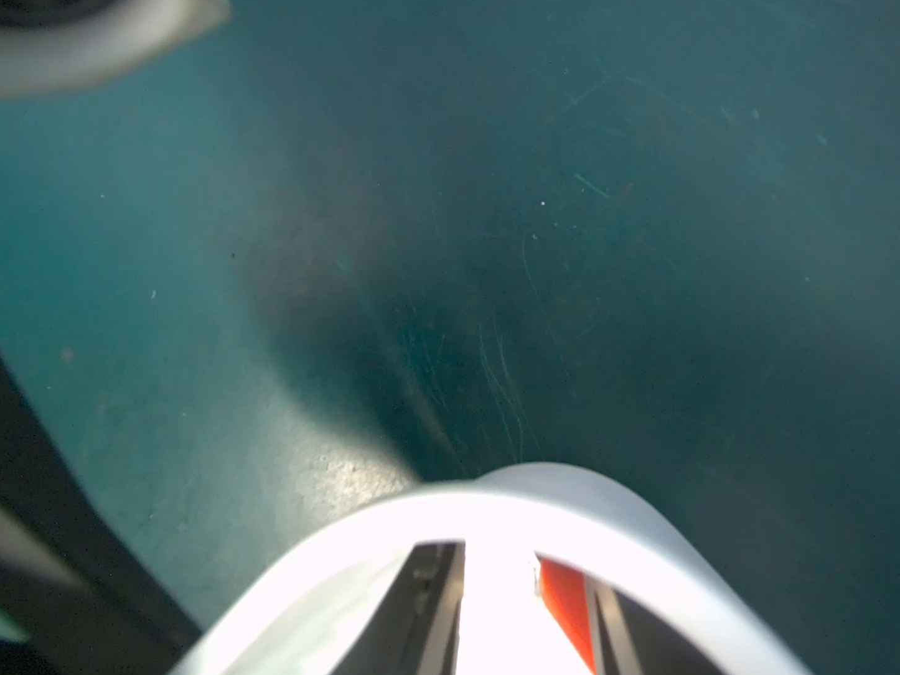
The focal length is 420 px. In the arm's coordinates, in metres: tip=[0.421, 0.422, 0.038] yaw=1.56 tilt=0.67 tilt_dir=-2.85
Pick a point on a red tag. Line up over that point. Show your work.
Red tag: pixel (566, 600)
Where the gripper would land: (536, 550)
Offset right in the image ≈ 0.007 m
Offset up in the image ≈ -0.011 m
Image right, in the arm's axes = (cos(yaw), sin(yaw)) = (cos(1.56), sin(1.56)) = (0.011, 1.000)
Image up, in the arm's axes = (-sin(yaw), cos(yaw)) = (-1.000, 0.011)
Move = offset right × image right + offset up × image up = 0.007 × (0.011, 1.000) + (-0.011) × (-1.000, 0.011) = (0.011, 0.007) m
New position = tip + move = (0.421, 0.422) + (0.011, 0.007) = (0.432, 0.429) m
Length of the move = √(0.011² + 0.007²) = 0.013 m
Lined up to begin with (within 0.02 m)? 0.013 < 0.02, so yes
